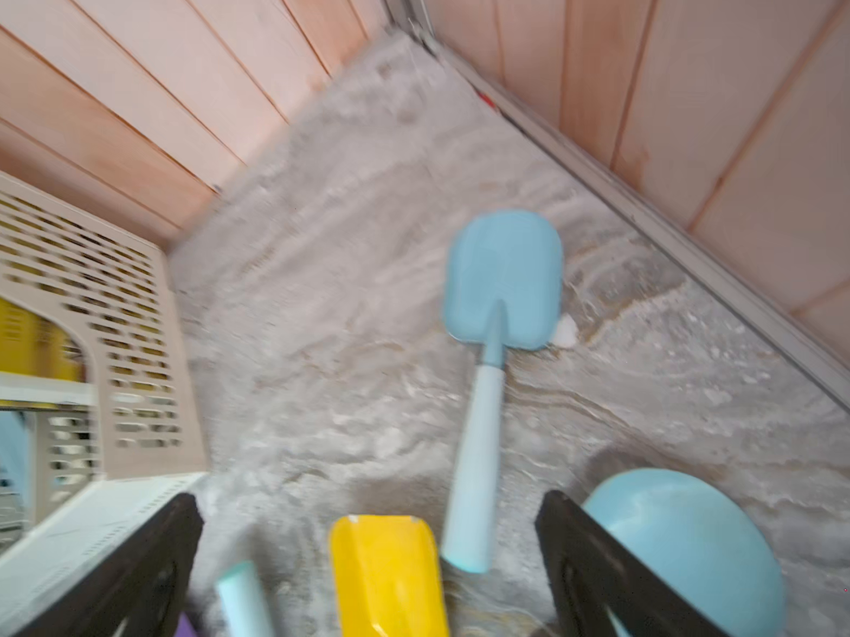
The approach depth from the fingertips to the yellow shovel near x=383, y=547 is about 8 centimeters.
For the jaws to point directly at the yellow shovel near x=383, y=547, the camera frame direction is down.
